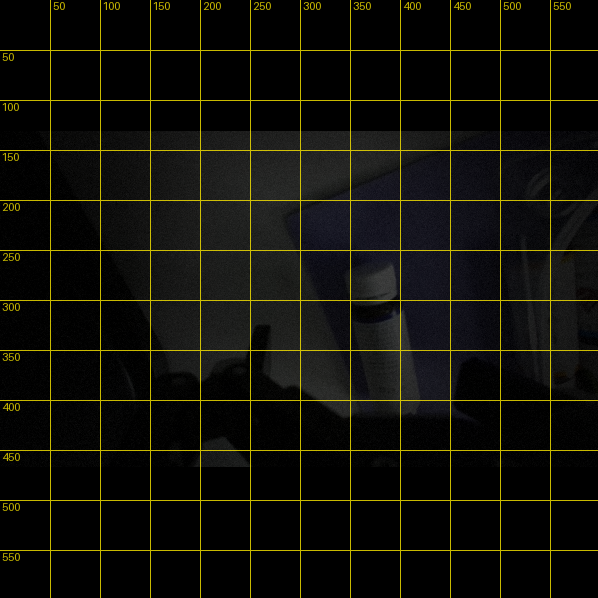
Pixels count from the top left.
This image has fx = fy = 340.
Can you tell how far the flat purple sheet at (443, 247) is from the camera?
Roughly 159 mm.
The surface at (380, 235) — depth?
Roughly 158 mm.
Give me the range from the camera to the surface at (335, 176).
Roughly 152 mm.
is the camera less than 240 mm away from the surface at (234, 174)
Yep.
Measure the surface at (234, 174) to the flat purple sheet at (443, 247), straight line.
Roughly 101 mm.
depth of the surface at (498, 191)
Roughly 151 mm.
